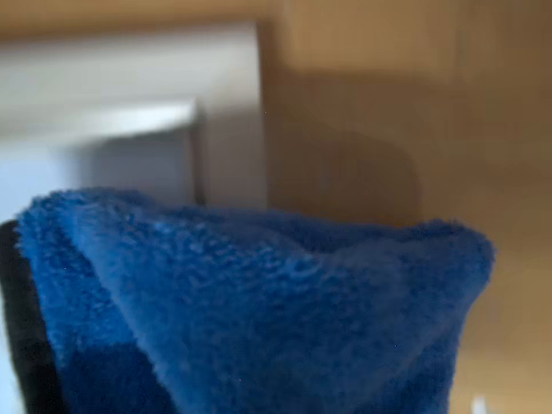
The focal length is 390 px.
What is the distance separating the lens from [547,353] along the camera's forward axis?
133 mm

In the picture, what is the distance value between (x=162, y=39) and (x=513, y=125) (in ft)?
0.38

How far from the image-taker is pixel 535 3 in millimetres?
136

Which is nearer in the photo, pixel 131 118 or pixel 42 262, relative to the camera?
pixel 42 262

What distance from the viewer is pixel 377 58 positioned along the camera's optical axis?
0.13m

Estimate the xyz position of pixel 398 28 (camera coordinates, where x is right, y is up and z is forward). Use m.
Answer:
(0.039, 0.053, 0.133)

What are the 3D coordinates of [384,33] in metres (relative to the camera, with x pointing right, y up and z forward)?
(0.034, 0.051, 0.133)

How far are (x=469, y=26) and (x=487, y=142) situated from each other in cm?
3.5

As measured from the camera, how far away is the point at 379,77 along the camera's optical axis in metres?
0.13

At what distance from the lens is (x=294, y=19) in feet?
0.43

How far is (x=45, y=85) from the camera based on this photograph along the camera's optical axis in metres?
0.12

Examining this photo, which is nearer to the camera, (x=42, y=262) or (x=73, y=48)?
(x=42, y=262)

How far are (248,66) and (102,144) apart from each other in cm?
5.3

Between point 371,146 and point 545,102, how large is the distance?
0.187 ft

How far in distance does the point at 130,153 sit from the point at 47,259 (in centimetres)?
5.1

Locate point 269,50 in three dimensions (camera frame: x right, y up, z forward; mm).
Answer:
(-3, 47, 131)

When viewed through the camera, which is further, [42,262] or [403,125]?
[403,125]

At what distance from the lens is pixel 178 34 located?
130mm

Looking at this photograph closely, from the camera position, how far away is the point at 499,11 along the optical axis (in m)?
0.14

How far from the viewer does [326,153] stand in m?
0.13

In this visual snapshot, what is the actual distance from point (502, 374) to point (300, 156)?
0.10 m
